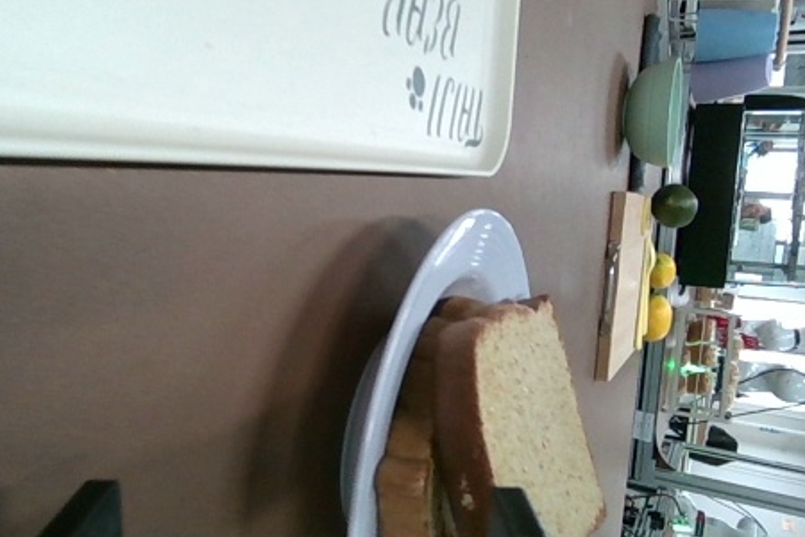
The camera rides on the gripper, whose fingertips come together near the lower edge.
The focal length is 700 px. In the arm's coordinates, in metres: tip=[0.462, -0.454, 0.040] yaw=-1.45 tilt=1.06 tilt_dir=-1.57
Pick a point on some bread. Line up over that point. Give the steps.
Bread: at (508, 423)
Spot straight below the gripper: (153, 480)
Error right in the picture ≈ 0.116 m
Error up in the picture ≈ -0.016 m (measured parallel to the ground, though from here the point appears above the landing spot)
Picture right, in the arm's axes = (cos(yaw), sin(yaw)) = (cos(-1.45), sin(-1.45)) = (0.121, -0.993)
Picture up, in the arm's axes = (-sin(yaw), cos(yaw)) = (0.993, 0.121)
Move = error right × picture right + error up × picture up = 0.116 × (0.121, -0.993) + (-0.016) × (0.993, 0.121) = (-0.002, -0.117) m
Target = tip + move = (0.462, -0.454) + (-0.002, -0.117) = (0.460, -0.571) m
Distance to move = √((-0.002)² + (-0.117)²) = 0.117 m
Already lined up (within 0.02 m)? 0.117 ≥ 0.02, so no
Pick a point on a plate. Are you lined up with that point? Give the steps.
Plate: at (476, 262)
Spot straight below the gripper: (153, 480)
Error right in the picture ≈ 0.177 m
Error up in the picture ≈ 0.032 m
Picture right, in the arm's axes = (cos(yaw), sin(yaw)) = (cos(-1.45), sin(-1.45)) = (0.121, -0.993)
Picture up, in the arm's axes = (-sin(yaw), cos(yaw)) = (0.993, 0.121)
Move = error right × picture right + error up × picture up = 0.177 × (0.121, -0.993) + 0.032 × (0.993, 0.121) = (0.053, -0.172) m
Target = tip + move = (0.462, -0.454) + (0.053, -0.172) = (0.515, -0.626) m
Distance to move = √(0.053² + (-0.172)²) = 0.180 m
Lined up (within 0.02 m)? 0.180 ≥ 0.02, so no
